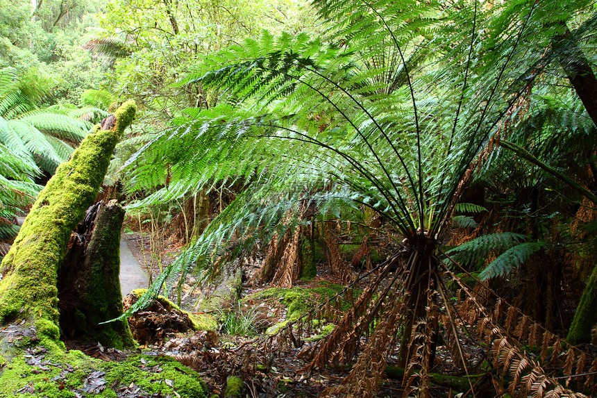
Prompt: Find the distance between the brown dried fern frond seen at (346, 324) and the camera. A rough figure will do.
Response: about 2.37 meters

